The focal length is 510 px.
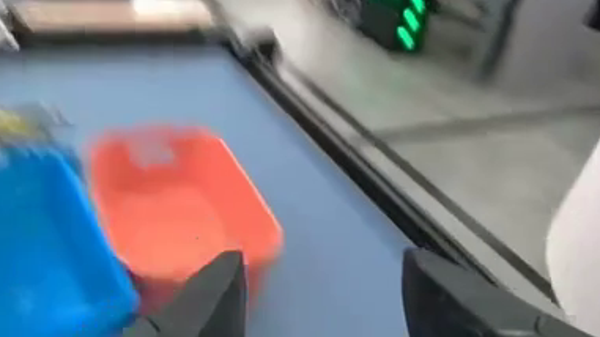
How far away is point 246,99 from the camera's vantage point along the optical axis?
61.3cm

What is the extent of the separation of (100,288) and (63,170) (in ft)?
0.309

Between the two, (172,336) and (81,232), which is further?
(81,232)

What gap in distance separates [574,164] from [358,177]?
2529 mm

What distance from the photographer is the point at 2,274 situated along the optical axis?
1.051 feet

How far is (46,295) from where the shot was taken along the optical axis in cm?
31.4

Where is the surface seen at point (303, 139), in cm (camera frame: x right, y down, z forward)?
(0.2, -3.1, 55.7)

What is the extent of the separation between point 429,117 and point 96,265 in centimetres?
266.7

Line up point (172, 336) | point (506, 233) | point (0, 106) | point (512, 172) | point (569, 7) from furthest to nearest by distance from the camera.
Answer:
point (569, 7) → point (512, 172) → point (506, 233) → point (0, 106) → point (172, 336)

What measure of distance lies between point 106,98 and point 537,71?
3.479 meters

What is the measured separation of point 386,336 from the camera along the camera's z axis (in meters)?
0.346

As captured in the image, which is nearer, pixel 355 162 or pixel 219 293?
pixel 219 293

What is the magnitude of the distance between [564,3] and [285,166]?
11.046 ft

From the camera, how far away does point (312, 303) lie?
359 mm

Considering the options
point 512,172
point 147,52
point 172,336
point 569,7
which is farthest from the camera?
point 569,7

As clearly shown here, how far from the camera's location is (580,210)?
0.156 meters

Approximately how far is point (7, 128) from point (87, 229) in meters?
0.226

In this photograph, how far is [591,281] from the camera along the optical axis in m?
0.140

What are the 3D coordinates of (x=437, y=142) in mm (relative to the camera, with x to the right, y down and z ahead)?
(675, -126, 2591)

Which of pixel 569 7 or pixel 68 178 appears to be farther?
pixel 569 7

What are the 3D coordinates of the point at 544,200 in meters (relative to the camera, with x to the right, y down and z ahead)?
(1.066, 0.144, 2.289)

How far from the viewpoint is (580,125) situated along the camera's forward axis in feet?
10.211

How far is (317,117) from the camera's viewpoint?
0.576 metres
